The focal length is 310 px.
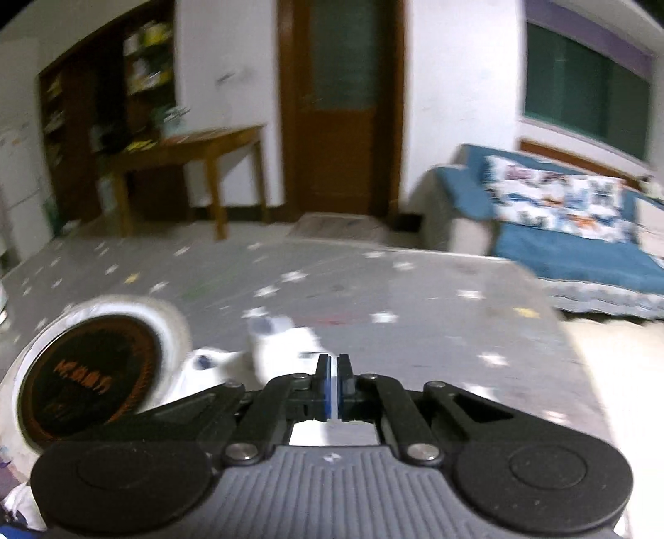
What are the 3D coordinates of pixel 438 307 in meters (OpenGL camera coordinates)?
(0.136, -0.025, -0.372)

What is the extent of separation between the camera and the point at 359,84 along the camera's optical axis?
1.872 m

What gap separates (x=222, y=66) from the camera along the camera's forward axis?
65.89 inches

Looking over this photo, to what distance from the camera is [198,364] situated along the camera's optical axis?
294 millimetres

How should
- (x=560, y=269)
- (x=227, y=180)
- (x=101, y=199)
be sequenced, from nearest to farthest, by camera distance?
(x=560, y=269), (x=227, y=180), (x=101, y=199)

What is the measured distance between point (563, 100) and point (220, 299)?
3229 millimetres

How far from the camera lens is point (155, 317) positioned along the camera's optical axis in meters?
0.358

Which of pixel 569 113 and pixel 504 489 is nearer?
pixel 504 489

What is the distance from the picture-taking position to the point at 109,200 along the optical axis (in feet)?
9.632

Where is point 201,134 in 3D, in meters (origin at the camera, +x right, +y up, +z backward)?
(-0.726, 0.861, -1.467)

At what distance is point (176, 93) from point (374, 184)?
1.724 metres

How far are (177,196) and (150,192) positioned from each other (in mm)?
328

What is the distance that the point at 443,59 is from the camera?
1.472m

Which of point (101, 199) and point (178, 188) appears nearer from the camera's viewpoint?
point (178, 188)

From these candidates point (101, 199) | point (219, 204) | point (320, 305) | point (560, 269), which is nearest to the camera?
point (320, 305)

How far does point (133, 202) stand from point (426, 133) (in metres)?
2.567

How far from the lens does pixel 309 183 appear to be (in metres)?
2.321

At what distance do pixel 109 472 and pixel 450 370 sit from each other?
299 mm

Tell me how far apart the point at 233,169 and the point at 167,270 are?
192.6cm

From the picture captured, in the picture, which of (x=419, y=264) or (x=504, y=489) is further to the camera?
(x=419, y=264)

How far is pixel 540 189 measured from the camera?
1.549 metres

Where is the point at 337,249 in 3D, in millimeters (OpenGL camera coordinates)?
(11, 62, -500)

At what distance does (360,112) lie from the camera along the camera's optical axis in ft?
6.506
